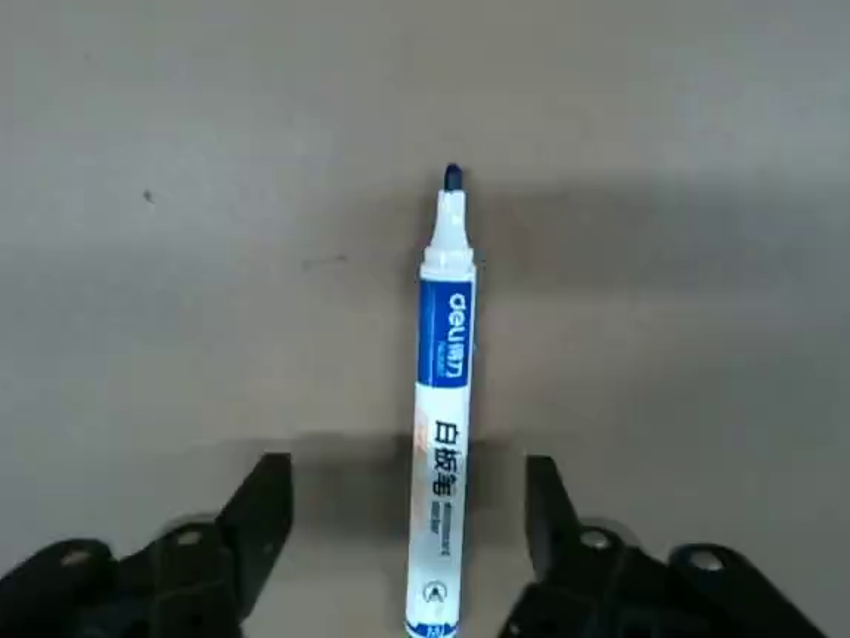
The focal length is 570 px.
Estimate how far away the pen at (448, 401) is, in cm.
15.3
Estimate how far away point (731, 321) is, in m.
0.160
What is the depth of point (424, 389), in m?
0.148
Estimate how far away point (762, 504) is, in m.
0.167
